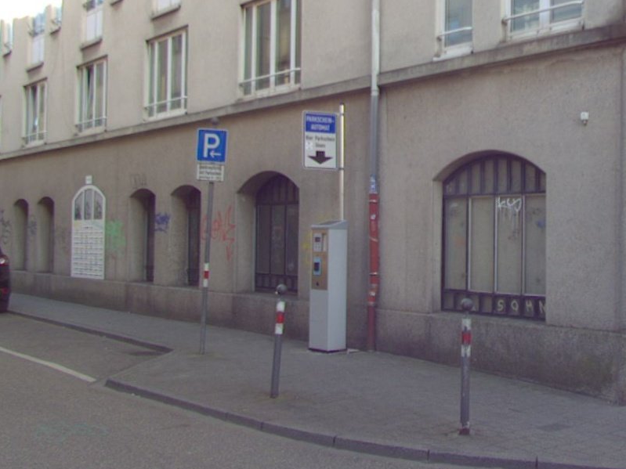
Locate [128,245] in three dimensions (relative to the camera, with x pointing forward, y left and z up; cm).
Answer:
(1614, 360, -21)

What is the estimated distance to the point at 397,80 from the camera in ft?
32.0

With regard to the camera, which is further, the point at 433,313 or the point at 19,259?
the point at 19,259

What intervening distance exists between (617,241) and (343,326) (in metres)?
3.88

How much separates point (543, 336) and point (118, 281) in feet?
34.1

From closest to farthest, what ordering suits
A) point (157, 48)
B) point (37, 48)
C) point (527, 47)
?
point (527, 47) < point (157, 48) < point (37, 48)

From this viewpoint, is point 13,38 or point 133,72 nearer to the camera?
point 133,72

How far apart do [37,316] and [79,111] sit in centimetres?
478

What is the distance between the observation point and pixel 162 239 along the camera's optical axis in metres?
15.0

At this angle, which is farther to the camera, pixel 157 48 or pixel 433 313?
pixel 157 48

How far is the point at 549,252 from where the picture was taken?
8312 millimetres

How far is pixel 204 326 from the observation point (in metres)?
13.6

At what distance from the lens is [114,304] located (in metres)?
16.5

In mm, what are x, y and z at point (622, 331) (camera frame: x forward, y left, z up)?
(7380, -3039, -931)

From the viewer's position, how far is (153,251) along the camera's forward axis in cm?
1527

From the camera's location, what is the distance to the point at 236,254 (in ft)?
42.6

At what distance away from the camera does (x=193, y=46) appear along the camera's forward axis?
46.2 feet

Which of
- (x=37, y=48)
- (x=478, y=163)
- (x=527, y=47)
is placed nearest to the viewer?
(x=527, y=47)

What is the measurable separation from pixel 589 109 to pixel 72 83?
1367 centimetres

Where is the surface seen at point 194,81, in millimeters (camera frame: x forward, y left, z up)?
(14087, 2032, 2637)

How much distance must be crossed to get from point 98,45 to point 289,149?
7.55 meters

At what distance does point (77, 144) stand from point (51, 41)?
3.34 meters

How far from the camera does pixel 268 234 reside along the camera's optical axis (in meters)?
14.2
